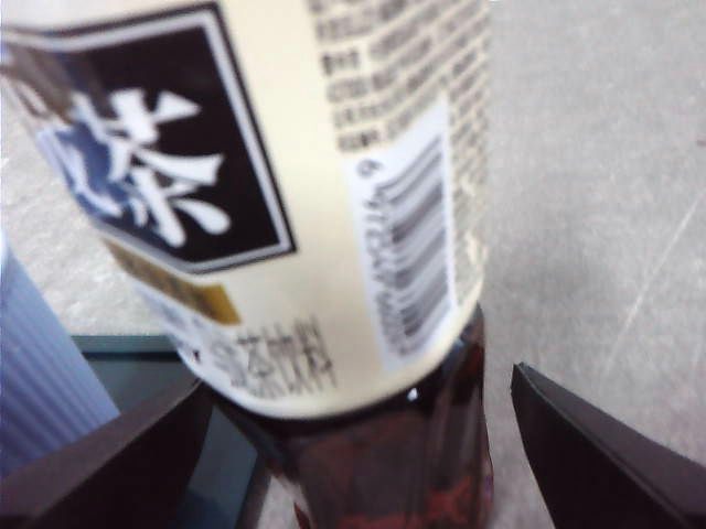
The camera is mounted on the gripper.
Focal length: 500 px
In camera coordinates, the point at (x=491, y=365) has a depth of 19.5 cm.
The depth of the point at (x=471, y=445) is 10.0 cm.
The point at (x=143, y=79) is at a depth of 4.0 cm.
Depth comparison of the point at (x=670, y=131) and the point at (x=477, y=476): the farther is the point at (x=670, y=131).
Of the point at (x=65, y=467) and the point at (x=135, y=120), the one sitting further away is the point at (x=65, y=467).
